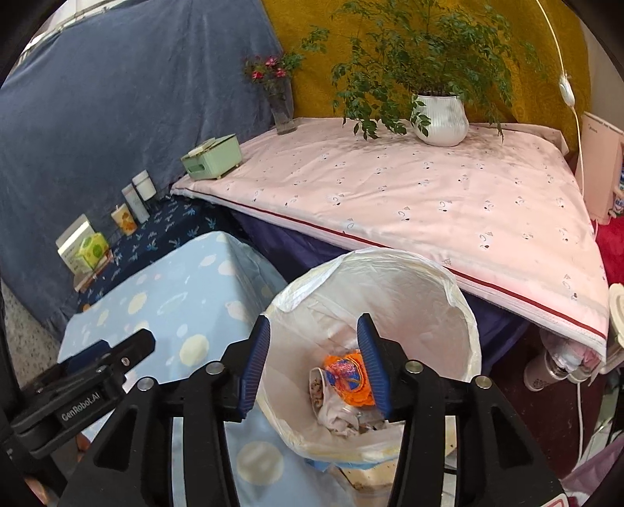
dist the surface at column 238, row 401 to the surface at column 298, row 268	802 mm
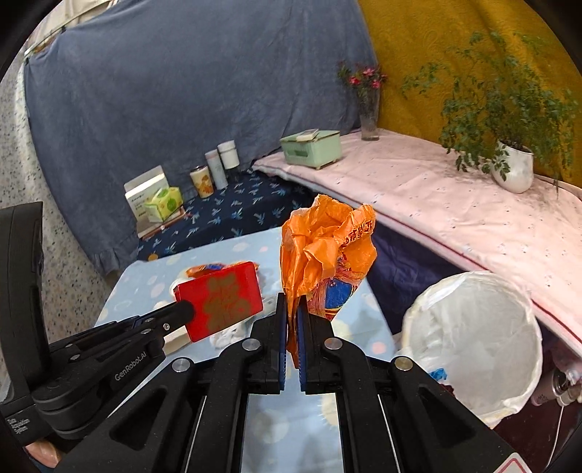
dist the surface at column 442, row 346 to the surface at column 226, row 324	450 mm
